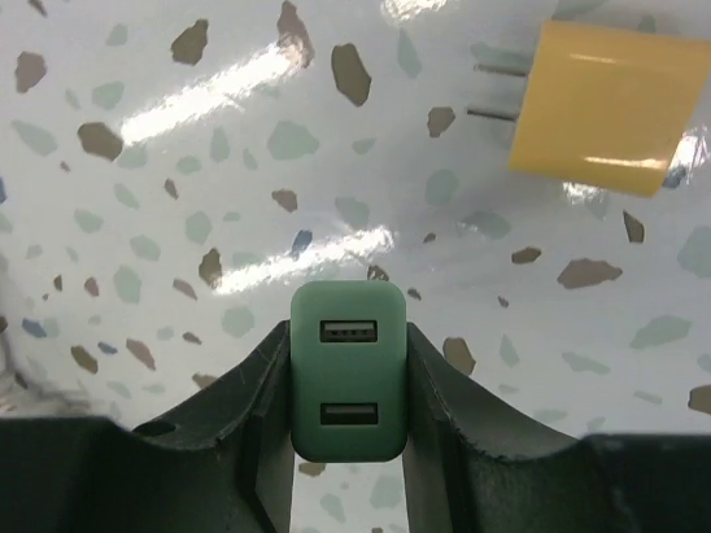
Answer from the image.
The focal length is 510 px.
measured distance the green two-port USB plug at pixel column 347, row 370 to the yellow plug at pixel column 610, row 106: 3.8 in
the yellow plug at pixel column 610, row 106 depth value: 5.2 in
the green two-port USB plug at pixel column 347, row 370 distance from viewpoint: 4.2 in
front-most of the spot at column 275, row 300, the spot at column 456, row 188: the spot at column 456, row 188
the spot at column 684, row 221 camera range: 6.6 in
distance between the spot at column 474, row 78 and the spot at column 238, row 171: 3.8 in
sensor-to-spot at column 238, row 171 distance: 8.0 in
